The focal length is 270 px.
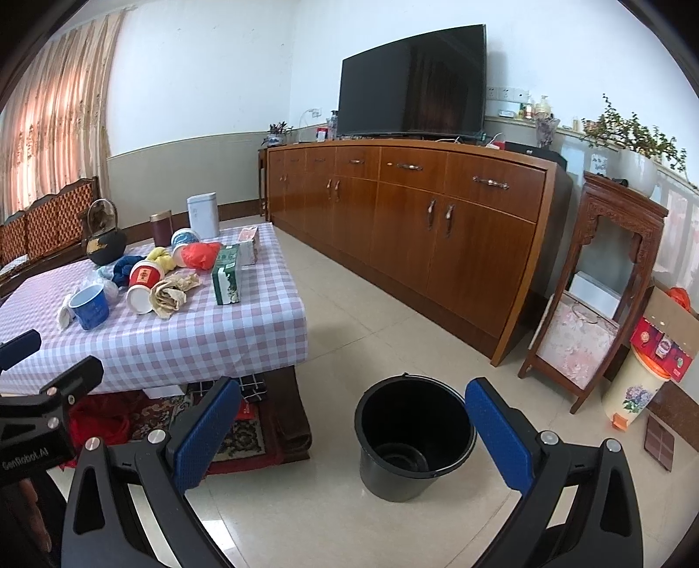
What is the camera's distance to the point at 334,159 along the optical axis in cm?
140.1

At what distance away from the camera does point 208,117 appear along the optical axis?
1978 mm

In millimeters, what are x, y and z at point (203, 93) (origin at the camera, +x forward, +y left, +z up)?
(1802, 1524, 2129)

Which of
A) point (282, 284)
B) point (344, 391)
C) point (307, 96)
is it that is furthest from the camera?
point (307, 96)

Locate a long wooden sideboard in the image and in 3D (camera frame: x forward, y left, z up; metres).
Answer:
[415,227], at (1.095, -0.269, 0.315)

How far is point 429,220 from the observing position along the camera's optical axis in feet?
3.355

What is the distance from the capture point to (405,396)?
57.8cm

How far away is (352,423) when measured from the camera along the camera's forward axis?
71.1 centimetres

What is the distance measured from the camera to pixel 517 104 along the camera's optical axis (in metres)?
0.826

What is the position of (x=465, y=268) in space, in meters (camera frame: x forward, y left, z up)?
(0.951, -0.428, 0.127)

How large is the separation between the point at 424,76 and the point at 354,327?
1.351 metres

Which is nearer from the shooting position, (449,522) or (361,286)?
(449,522)

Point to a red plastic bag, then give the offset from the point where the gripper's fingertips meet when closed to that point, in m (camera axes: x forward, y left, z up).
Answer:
(200, 254), offset (0.315, 0.289, 0.125)

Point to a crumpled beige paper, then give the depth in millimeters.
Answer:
(173, 294), 336 millimeters

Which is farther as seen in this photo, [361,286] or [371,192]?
[361,286]

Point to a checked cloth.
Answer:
(197,337)

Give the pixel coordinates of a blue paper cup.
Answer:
(90, 305)

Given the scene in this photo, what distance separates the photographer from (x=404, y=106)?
1.188 m

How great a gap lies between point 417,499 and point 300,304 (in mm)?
539

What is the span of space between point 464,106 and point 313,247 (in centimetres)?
135.4

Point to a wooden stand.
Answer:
(599, 297)

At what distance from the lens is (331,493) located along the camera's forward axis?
0.522 metres

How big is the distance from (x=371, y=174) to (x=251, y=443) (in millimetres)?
1216
